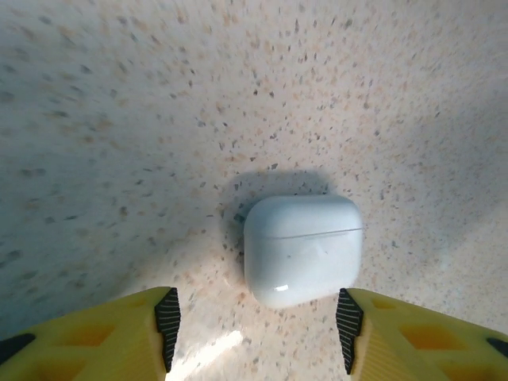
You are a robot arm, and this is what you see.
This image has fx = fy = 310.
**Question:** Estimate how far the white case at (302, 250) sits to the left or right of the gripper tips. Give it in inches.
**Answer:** 0.6 inches right, roughly.

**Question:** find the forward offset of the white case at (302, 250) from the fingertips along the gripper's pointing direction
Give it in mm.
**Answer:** Approximately 27 millimeters.

